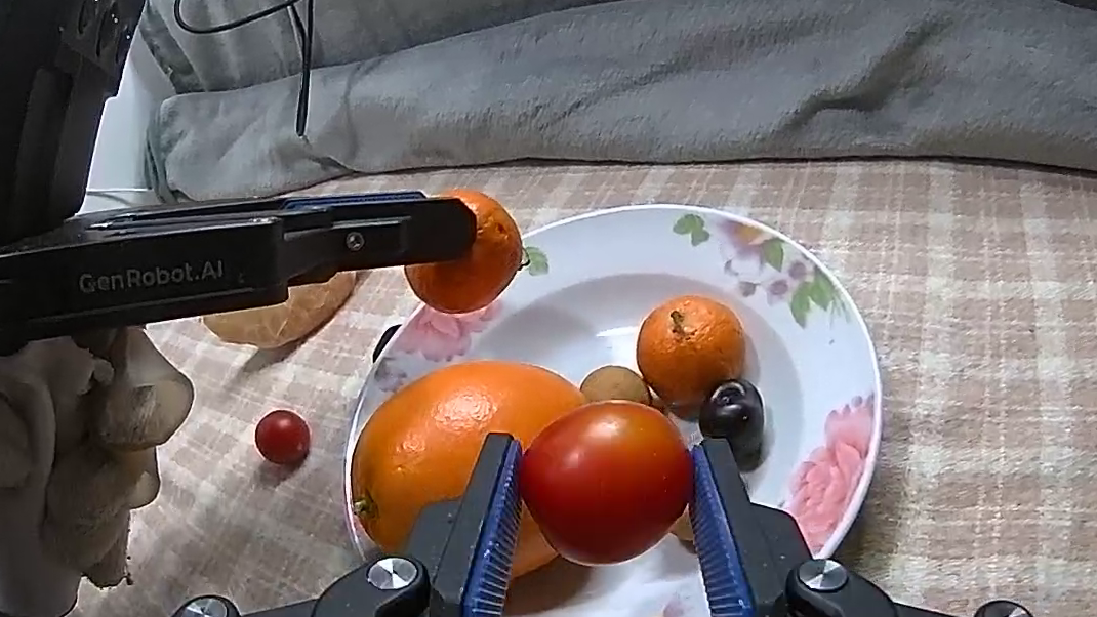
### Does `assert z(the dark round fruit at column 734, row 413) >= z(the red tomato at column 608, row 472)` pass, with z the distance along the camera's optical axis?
yes

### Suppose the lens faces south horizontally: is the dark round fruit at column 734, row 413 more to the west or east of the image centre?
west

